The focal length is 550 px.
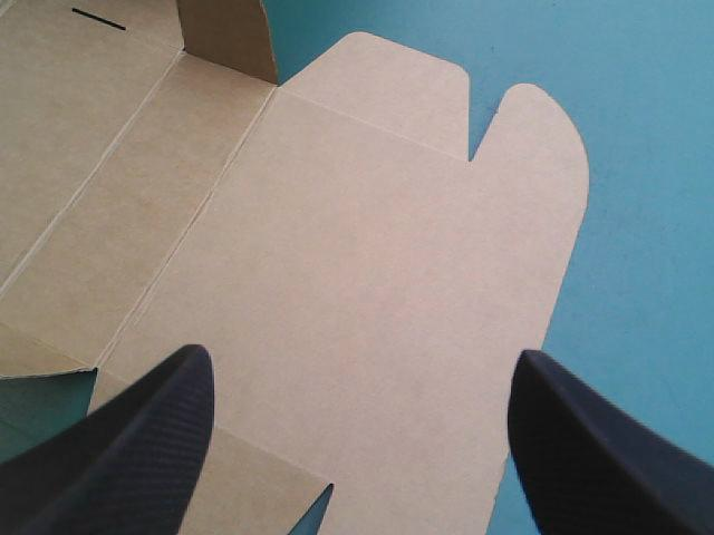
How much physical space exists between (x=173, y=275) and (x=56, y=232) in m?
0.10

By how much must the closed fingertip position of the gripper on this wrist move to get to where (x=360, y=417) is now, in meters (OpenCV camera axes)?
(0.002, 0.089, 0.258)

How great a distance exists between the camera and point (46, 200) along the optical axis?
1.431 feet

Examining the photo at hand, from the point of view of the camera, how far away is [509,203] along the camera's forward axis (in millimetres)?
454

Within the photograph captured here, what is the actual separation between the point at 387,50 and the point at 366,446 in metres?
0.35

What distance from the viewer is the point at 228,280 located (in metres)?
0.42

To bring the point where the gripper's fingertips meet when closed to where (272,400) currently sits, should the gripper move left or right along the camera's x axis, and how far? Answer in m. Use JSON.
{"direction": "left", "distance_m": 0.059}

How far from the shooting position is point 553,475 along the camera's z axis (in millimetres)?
99

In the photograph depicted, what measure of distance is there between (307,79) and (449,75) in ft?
0.42

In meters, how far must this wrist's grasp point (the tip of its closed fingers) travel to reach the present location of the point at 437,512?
0.28

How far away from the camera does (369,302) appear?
1.358ft

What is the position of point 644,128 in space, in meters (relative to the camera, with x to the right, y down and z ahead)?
(0.254, -0.100, 0.489)

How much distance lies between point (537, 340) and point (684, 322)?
0.11m

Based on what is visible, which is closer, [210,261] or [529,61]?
[210,261]

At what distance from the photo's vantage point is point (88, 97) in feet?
1.57

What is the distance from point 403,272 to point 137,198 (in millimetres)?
219

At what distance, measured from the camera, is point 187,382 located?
0.10m

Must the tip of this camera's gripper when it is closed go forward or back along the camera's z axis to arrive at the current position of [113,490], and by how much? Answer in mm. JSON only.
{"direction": "back", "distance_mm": 46}

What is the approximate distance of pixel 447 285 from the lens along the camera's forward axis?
0.42 m

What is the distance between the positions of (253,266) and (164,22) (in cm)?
26.2

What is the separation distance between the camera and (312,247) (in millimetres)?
431

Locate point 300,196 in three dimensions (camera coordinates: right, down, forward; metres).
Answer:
(-0.045, -0.037, 0.449)

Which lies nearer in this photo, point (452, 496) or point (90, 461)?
point (90, 461)

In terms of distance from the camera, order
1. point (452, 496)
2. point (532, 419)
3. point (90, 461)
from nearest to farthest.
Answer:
1. point (90, 461)
2. point (532, 419)
3. point (452, 496)

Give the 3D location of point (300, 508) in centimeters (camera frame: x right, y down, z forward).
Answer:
(-3.5, 17.1, 35.5)

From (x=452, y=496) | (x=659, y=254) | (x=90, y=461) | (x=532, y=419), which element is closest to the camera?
(x=90, y=461)

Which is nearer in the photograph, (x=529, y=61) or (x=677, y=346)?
(x=677, y=346)
